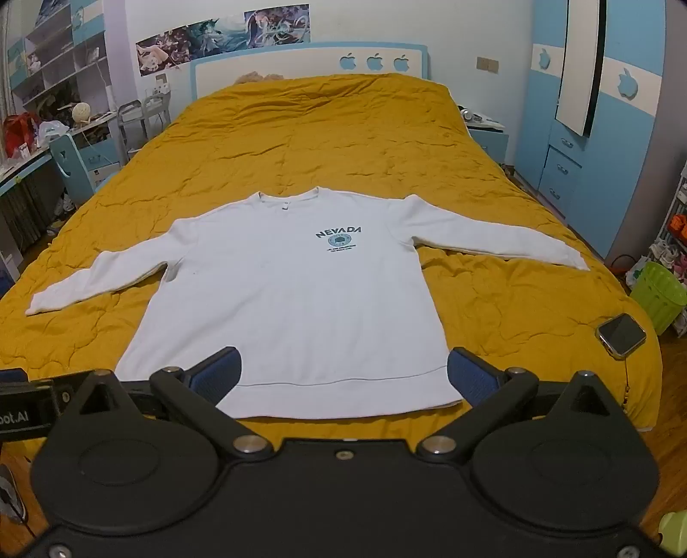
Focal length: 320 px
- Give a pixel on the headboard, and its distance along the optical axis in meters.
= [309, 65], 1.6 m
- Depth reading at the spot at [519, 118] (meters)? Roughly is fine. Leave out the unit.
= 1.9
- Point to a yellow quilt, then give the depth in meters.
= [494, 301], 0.5 m
